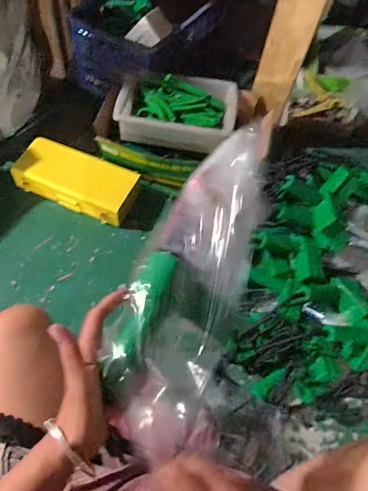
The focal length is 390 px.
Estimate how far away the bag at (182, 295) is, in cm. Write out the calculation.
Edges: (224, 139), (152, 467)
Real size ≈ 34.9 cm
Size in pixels = √((224 − 152)² + (467 − 139)²) = 336 px
Distance from the camera = focal length × real size ÷ size in pixels = 390 × 34.9 ÷ 336 = 40.5 cm
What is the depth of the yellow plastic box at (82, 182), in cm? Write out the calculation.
Edges: (17, 159), (130, 203)
Real size ≈ 36.2 cm
Size in pixels = √((130 − 17)² + (203 − 159)²) = 121 px
Distance from the camera = focal length × real size ÷ size in pixels = 390 × 36.2 ÷ 121 = 116.7 cm
